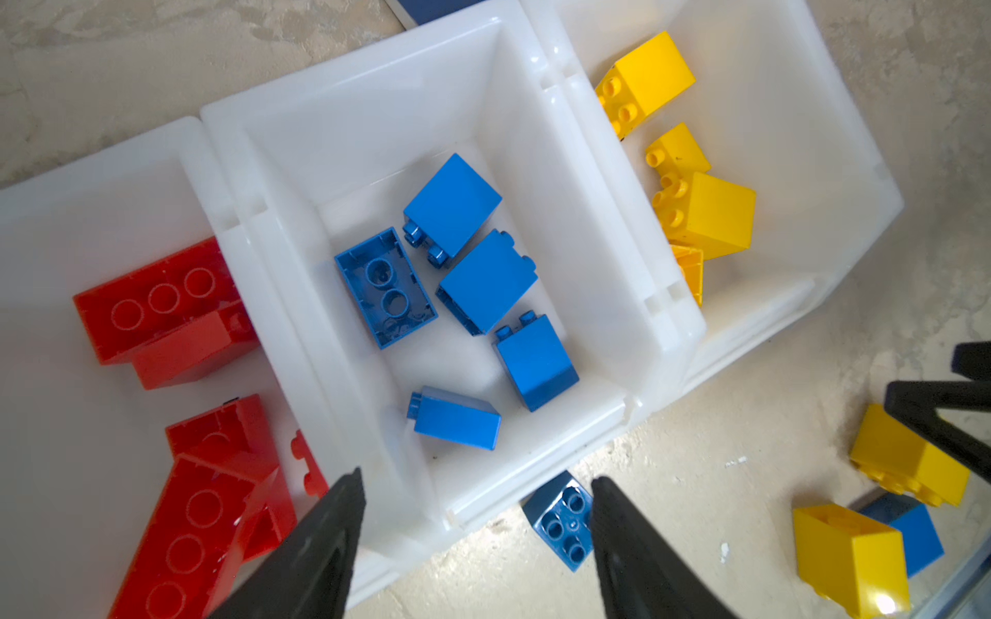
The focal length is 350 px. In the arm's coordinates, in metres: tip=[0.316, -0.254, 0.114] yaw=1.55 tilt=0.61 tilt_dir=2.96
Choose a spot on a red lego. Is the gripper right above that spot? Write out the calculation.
Red lego: pixel (166, 321)
Spot straight below the gripper: (459, 439)
Offset right in the image ~ -0.134 m
Offset up in the image ~ 0.050 m
Image right, in the arm's axes = (cos(yaw), sin(yaw)) = (cos(1.55), sin(1.55)) = (0.021, 1.000)
Image up, in the arm's axes = (-sin(yaw), cos(yaw)) = (-1.000, 0.021)
Move = offset right * image right + offset up * image up = -0.134 * (0.021, 1.000) + 0.050 * (-1.000, 0.021) = (-0.053, -0.133) m
New position = tip + move = (0.316, -0.254) + (-0.053, -0.133) = (0.263, -0.387) m
Distance to move = sqrt((-0.053)**2 + (-0.133)**2) = 0.143 m
Lined up (within 0.02 m)? 0.143 >= 0.02, so no
